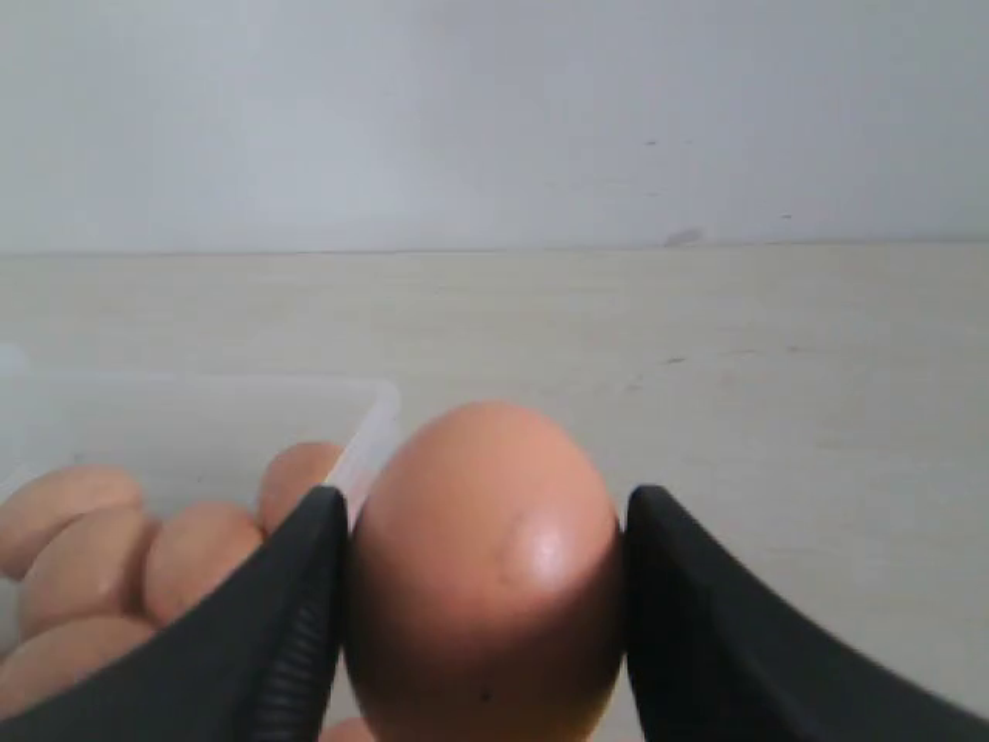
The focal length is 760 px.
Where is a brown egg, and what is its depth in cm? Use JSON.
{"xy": [486, 568], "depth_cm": 9.2}
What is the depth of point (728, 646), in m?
0.08
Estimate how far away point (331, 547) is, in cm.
10.3
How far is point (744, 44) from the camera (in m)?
0.39
